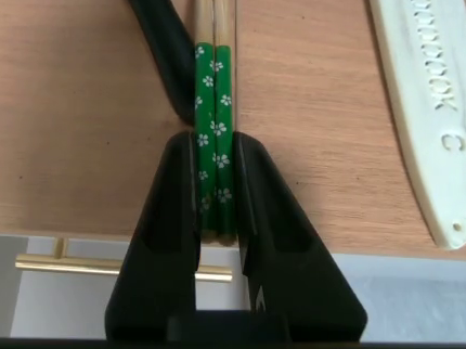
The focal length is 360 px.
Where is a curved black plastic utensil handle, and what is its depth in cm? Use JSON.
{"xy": [156, 34], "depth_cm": 16.2}
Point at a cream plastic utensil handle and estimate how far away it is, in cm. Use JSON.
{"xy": [443, 100], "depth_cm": 17.5}
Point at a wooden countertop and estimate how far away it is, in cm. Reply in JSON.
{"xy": [37, 144], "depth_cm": 15.2}
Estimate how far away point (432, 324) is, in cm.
86.4
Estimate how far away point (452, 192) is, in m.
0.159
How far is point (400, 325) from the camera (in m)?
0.861
